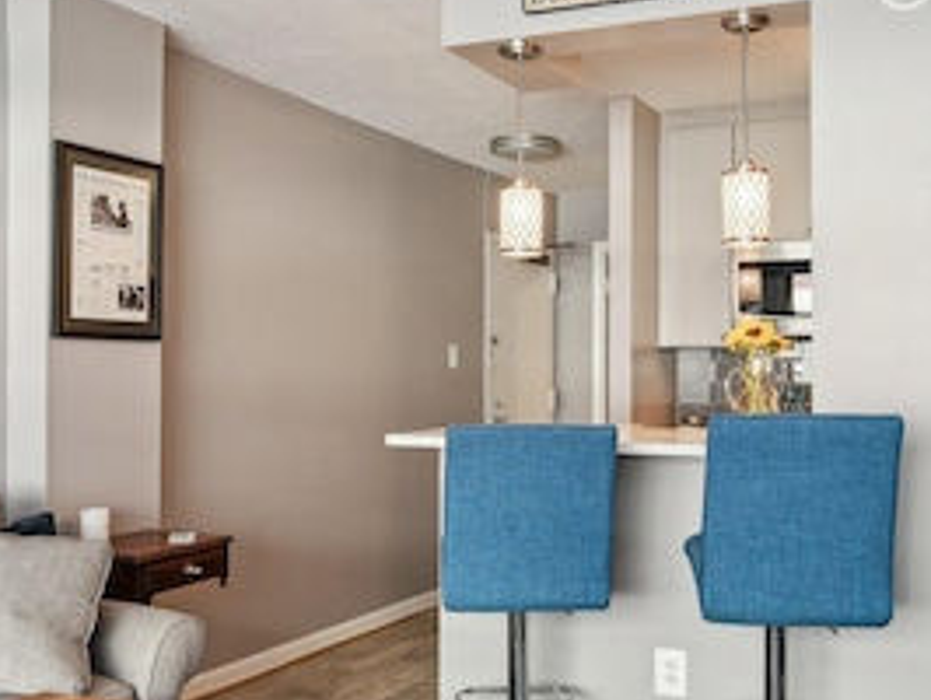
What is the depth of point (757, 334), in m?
3.451
